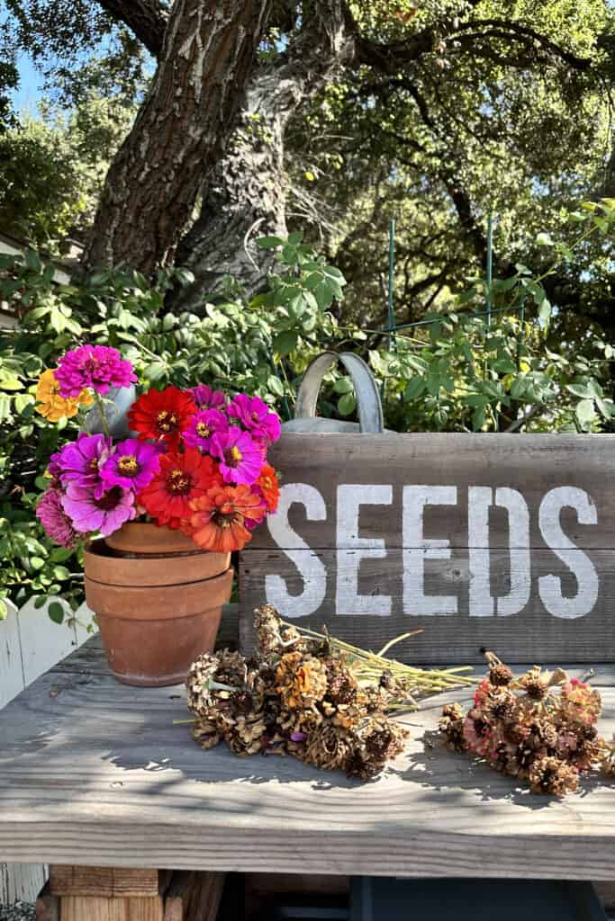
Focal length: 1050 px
The physical length of the zinnia bouquet comes to roughly 10.4 inches.
The width of the terracotta pot located at (156, 603) is 5.8 inches.
From one end to the other, the clay pot rim located at (161, 583) is roughly 6.1 inches.
